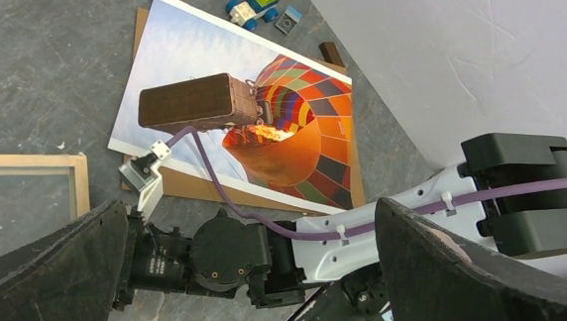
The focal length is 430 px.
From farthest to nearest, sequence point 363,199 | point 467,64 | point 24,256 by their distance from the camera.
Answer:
point 467,64 > point 363,199 > point 24,256

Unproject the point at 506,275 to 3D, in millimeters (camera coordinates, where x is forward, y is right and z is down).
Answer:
(83, 42, 22)

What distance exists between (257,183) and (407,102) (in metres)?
0.429

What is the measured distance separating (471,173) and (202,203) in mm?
360

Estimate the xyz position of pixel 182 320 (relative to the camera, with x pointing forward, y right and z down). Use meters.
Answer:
(0.512, -0.122, 0.193)

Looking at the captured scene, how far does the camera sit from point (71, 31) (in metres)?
0.579

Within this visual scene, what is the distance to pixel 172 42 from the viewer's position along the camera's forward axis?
0.659m

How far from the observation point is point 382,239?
140mm

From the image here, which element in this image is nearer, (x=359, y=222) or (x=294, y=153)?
(x=359, y=222)

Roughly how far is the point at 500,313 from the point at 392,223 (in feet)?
0.183

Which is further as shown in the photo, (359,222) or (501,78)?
(501,78)

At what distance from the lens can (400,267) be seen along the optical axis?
12.3 centimetres

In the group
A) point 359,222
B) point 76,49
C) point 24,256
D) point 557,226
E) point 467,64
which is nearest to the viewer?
point 24,256

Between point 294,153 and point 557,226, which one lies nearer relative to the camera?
point 557,226

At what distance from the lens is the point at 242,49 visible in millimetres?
726

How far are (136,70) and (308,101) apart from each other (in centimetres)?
30.4

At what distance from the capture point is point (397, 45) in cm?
87.0

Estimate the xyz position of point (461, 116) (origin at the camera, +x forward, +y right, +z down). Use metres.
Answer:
(0.847, 0.342, -0.085)

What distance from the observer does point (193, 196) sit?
0.577 meters

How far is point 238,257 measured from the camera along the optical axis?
355mm

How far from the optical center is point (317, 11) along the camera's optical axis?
90.7cm

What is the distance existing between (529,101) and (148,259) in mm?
686

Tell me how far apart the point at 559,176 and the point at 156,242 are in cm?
35.1
